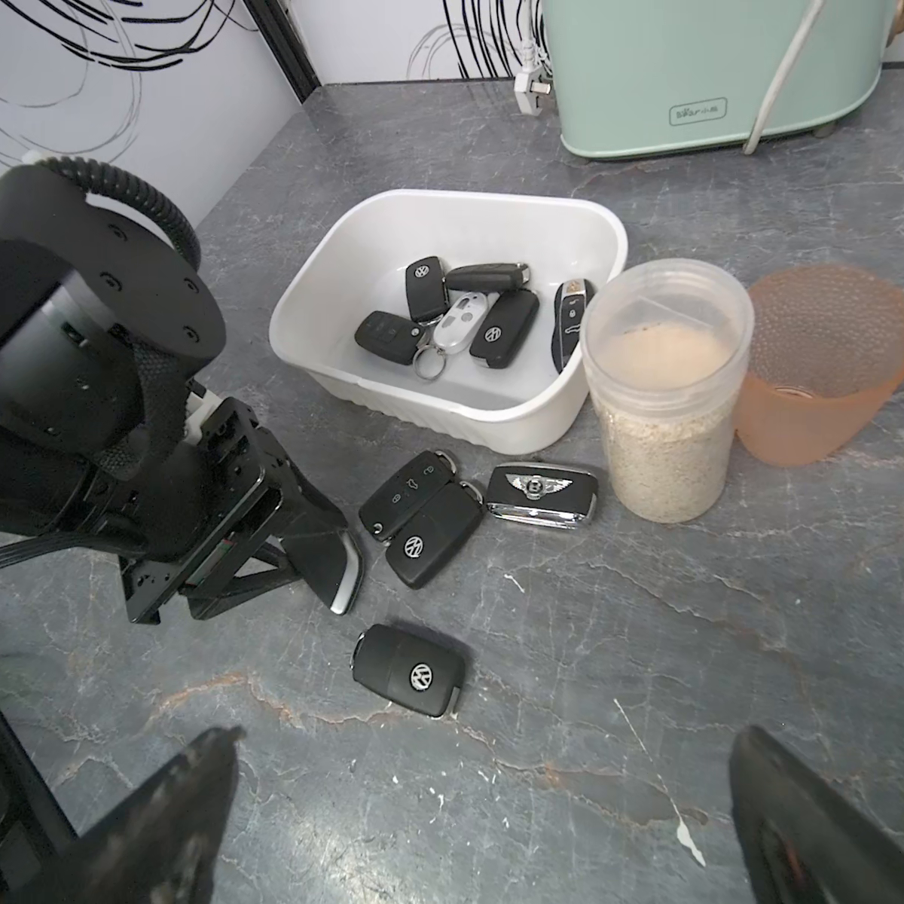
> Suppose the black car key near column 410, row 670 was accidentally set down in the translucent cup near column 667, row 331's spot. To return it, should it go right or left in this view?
left
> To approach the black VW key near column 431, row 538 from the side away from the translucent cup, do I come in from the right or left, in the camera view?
left
